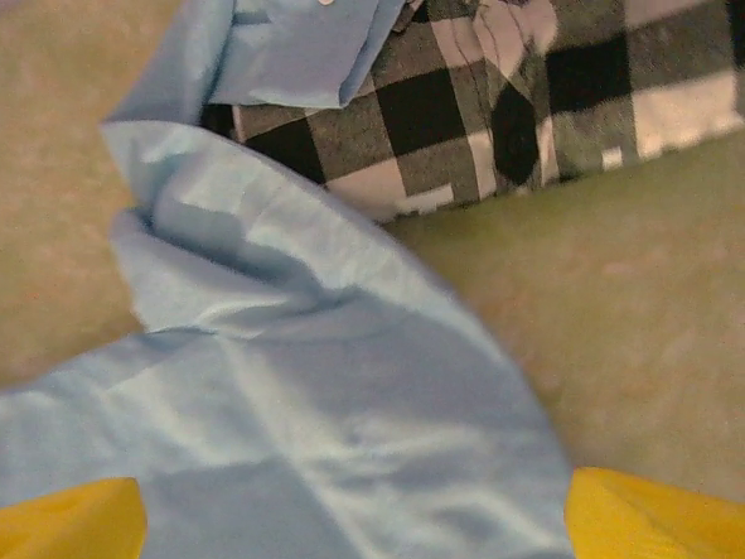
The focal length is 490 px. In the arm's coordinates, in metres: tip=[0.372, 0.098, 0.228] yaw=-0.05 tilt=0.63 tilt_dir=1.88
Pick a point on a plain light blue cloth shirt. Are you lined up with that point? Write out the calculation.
Plain light blue cloth shirt: pixel (332, 441)
Spot straight below the gripper: (433, 421)
Error right in the picture ≈ -0.057 m
Error up in the picture ≈ -0.011 m
Picture right, in the arm's axes = (cos(yaw), sin(yaw)) = (cos(-0.05), sin(-0.05)) = (0.999, -0.050)
Picture up, in the arm's axes = (-sin(yaw), cos(yaw)) = (0.050, 0.999)
Move = error right × picture right + error up × picture up = -0.057 × (0.999, -0.050) + (-0.011) × (0.050, 0.999) = (-0.057, -0.008) m
Goal = tip + move = (0.372, 0.098) + (-0.057, -0.008) = (0.315, 0.090) m
Length of the move = √((-0.057)² + (-0.008)²) = 0.058 m
Lined up (within 0.02 m)? 0.058 ≥ 0.02, so no
